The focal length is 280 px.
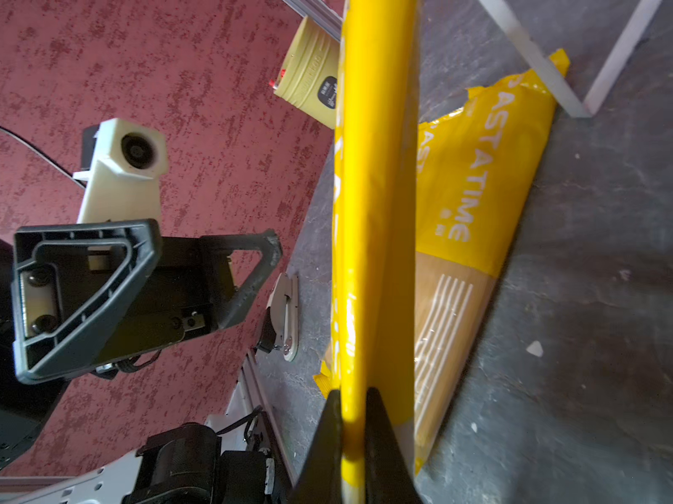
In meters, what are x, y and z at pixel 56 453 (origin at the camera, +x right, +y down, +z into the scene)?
(-0.512, 0.346, 0.549)

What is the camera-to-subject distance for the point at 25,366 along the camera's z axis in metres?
0.123

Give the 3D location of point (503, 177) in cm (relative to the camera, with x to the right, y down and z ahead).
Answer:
(12.0, -5.0, 19.8)

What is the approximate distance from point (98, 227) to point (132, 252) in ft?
0.076

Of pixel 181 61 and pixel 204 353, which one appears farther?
pixel 204 353

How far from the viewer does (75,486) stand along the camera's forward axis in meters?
0.304

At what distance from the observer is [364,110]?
0.245 ft

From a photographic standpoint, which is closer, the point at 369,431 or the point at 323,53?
the point at 369,431

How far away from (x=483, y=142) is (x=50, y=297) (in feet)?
0.896

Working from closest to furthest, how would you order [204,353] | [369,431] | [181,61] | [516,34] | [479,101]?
[369,431], [516,34], [479,101], [181,61], [204,353]

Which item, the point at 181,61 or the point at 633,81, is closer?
the point at 633,81

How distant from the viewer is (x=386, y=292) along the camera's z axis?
80 millimetres

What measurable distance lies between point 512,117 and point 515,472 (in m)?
0.214

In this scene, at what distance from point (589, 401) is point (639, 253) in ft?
0.248

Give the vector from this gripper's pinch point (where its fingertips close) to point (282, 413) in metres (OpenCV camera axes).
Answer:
(-0.084, 0.175, 0.332)

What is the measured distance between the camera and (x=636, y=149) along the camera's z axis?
0.153m

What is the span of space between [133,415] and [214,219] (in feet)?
1.317

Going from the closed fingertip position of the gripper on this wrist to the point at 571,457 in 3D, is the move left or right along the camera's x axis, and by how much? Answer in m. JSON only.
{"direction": "right", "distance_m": 0.114}

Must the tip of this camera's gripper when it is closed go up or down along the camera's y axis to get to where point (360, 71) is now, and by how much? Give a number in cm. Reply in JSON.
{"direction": "up", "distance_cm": 9.5}

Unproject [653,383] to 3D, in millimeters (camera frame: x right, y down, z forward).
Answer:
(144, 56, 123)

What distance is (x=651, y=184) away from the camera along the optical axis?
5.63 inches

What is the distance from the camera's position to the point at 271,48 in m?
0.621

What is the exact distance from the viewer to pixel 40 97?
1.583 feet

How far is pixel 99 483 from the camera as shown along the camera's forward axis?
0.306 metres

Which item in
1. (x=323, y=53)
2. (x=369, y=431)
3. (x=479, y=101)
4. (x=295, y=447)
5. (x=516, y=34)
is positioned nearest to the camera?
(x=369, y=431)

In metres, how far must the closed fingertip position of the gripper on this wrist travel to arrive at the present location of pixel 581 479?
0.132
